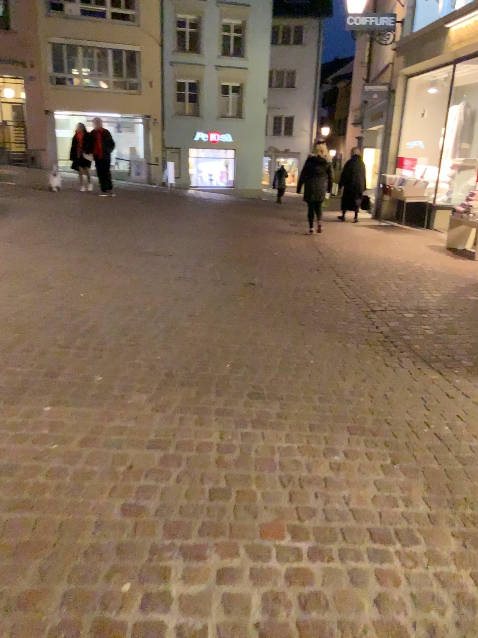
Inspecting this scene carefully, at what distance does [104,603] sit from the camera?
1.53m

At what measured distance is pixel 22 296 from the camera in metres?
4.12

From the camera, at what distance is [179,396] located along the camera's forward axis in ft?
9.32

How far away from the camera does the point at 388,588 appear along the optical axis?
64.9 inches

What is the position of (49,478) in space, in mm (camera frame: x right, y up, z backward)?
(-735, -650, -2070)

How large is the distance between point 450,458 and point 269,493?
36.1 inches

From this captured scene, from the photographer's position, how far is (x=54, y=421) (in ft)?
8.16

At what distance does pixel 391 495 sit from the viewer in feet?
6.98

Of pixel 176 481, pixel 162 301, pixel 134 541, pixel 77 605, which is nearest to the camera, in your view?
pixel 77 605

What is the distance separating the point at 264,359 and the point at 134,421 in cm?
114

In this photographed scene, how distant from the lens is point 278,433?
2.53 m

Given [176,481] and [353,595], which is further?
[176,481]

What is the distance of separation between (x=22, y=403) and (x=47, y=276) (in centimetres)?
220

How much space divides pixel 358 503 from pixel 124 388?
1.40 metres

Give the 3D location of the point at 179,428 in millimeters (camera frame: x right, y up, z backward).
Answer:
(-278, -552, -2508)

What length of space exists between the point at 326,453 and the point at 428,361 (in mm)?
1575

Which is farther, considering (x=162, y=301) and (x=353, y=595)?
(x=162, y=301)

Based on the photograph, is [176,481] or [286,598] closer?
[286,598]

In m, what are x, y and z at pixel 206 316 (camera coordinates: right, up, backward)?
(-0.25, -0.04, -4.14)

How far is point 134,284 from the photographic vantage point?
186 inches

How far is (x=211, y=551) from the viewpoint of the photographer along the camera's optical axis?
5.77 ft

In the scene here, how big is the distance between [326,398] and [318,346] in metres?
0.84

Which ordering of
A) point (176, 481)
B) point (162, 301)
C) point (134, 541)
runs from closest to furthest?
point (134, 541)
point (176, 481)
point (162, 301)
